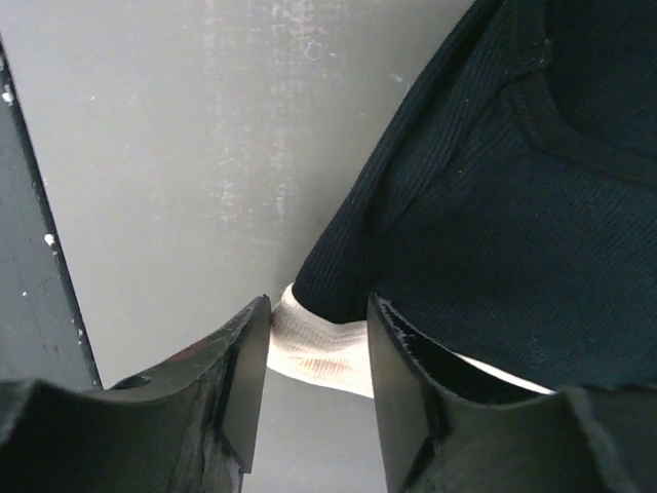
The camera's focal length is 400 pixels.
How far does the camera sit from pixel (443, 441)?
2.2 inches.
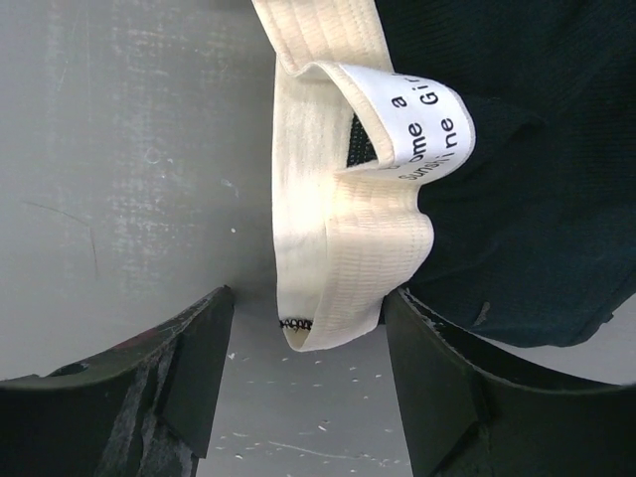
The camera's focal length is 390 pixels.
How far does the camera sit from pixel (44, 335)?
5.9 inches.
